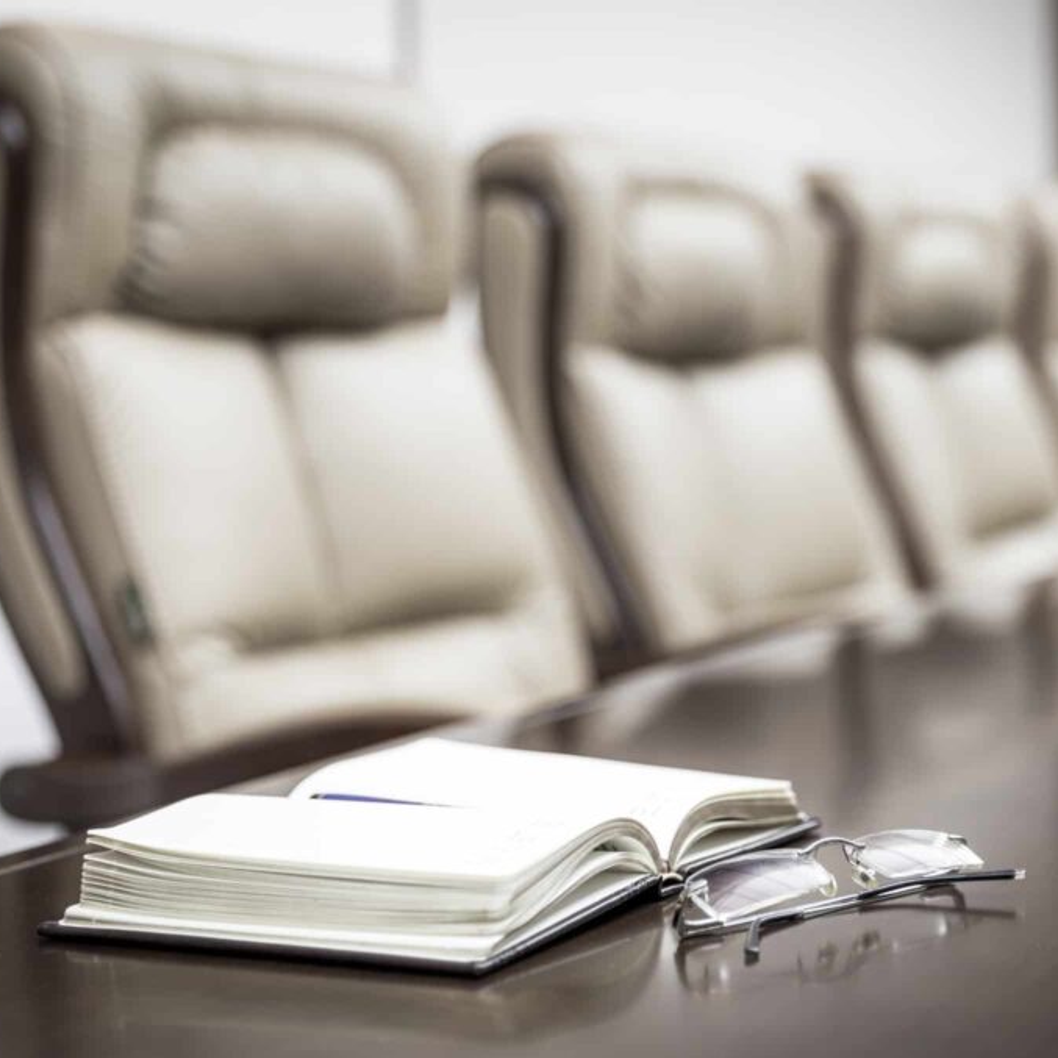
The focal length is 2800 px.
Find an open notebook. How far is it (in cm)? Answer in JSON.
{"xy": [419, 854], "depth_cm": 104.1}
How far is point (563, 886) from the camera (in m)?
1.047
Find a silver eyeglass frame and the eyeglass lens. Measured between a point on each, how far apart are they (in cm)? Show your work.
Silver eyeglass frame: at (818, 905), depth ≈ 106.6 cm
Eyeglass lens: at (760, 885), depth ≈ 106.8 cm
Offset in the image plane ≈ 2.3 cm
Depth offset = 106.8 − 106.6 = 0.2 cm
Straight-line distance = √(offset in the image plane² + depth offset²) = √(2.3² + 0.2²) = 2.3 cm
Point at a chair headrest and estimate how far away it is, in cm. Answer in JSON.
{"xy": [218, 180], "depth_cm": 218.1}
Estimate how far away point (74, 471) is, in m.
1.993
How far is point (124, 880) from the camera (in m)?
1.083
